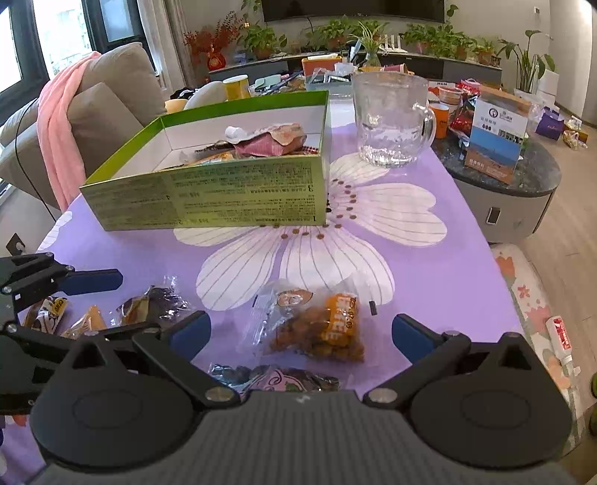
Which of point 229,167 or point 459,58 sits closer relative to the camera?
point 229,167

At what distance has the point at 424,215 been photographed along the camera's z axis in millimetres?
240

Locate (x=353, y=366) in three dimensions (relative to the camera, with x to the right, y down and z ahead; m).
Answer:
(0.031, 0.072, 0.155)

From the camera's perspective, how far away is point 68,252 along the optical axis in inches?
10.78

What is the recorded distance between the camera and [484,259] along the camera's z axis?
0.195 meters

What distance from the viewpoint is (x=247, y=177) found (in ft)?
0.711

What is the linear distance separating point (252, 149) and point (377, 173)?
14.0cm

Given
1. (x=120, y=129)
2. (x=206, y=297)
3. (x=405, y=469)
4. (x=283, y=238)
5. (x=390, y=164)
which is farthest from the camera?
(x=120, y=129)

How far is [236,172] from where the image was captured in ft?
0.702

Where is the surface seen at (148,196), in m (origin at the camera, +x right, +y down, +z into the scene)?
(-0.150, -0.051, 0.240)

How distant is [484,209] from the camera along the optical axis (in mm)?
632

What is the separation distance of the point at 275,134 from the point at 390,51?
2.353 metres

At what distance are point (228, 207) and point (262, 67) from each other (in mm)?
2274

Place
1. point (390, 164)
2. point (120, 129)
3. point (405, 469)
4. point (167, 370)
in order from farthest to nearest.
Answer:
point (120, 129)
point (390, 164)
point (167, 370)
point (405, 469)

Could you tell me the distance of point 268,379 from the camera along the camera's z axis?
141 mm

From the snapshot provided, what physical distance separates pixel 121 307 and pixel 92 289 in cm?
3.5

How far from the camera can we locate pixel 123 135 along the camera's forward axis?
49.5cm

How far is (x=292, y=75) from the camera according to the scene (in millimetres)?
940

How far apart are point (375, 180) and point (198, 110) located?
0.291 meters

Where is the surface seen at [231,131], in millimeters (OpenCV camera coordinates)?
(-87, -144, 315)

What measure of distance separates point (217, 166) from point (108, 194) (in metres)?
0.142

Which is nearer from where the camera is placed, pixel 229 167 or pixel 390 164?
pixel 229 167

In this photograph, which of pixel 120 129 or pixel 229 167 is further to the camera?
pixel 120 129
